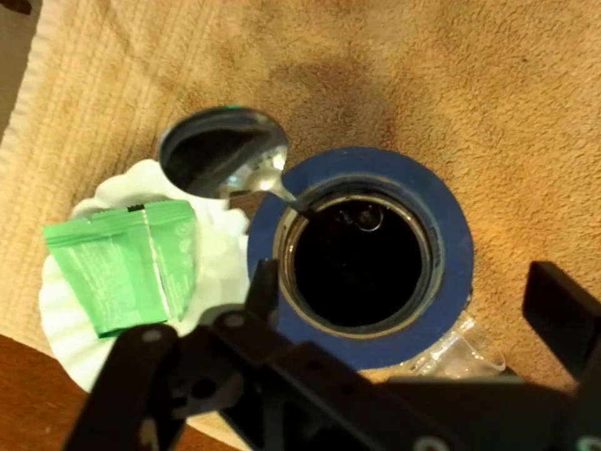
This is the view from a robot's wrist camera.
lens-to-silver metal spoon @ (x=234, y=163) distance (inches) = 7
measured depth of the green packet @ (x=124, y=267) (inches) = 11
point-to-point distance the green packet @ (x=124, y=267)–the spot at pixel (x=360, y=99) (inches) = 7
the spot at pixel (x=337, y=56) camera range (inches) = 12
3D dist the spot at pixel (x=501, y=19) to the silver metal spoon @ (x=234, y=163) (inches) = 9
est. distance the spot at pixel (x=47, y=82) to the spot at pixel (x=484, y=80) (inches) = 11
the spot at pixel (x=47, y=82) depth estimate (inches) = 12
